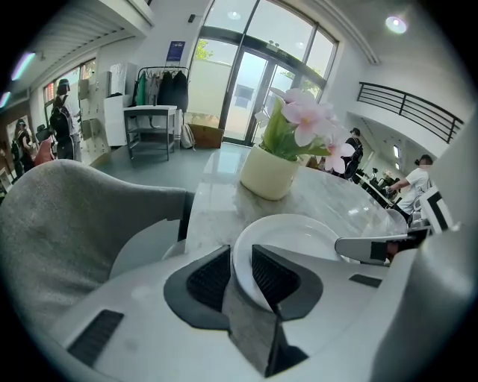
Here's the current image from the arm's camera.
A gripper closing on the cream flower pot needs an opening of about 9cm.
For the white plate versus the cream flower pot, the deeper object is the cream flower pot.
